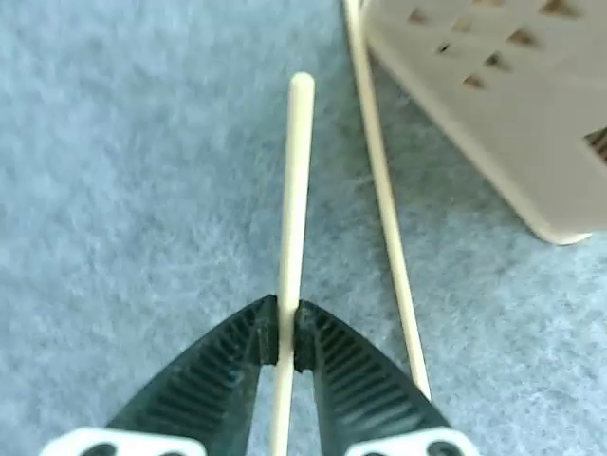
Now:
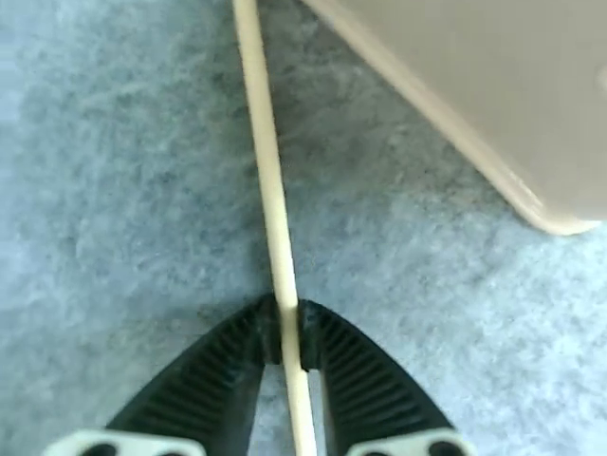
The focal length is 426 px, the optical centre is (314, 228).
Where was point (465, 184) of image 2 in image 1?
[494, 206]
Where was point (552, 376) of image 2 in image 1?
[552, 342]
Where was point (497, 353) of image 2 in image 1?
[514, 322]
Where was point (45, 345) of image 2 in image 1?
[224, 287]
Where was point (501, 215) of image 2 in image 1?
[518, 229]
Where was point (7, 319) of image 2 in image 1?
[201, 269]
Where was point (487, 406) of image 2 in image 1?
[507, 359]
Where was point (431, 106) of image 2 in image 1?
[474, 156]
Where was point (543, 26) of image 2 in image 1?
[545, 114]
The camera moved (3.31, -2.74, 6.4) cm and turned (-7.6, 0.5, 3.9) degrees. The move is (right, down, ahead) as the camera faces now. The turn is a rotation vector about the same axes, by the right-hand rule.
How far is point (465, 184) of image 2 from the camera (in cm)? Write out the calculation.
Match in image 1: (494, 206)
Lens distortion: small
Corrected for the turn = (494, 206) rotated by (7.6, -0.5, -3.9) degrees = (489, 136)
Parallax in y = 136 - 184 = -48 px
Pixels from centre = 136 - 228 = -92 px
Depth = (focal length × move down - pixels from centre × move ahead) / parallax = (426 × (-2.74) - (-92) × 6.4) / (-48) = (-1167.24 - (-588.8)) / (-48) = -578.44 / (-48) = 12.1 cm
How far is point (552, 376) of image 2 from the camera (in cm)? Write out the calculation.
Match in image 1: (552, 342)
Lens distortion: small
Corrected for the turn = (552, 342) rotated by (7.6, -0.5, -3.9) degrees = (547, 267)
Parallax in y = 267 - 376 = -109 px
Pixels from centre = 267 - 228 = 39 px
Depth = (focal length × move down - pixels from centre × move ahead) / parallax = (426 × (-2.74) - 39 × 6.4) / (-109) = (-1167.24 - 249.6) / (-109) = -1416.84 / (-109) = 13.0 cm
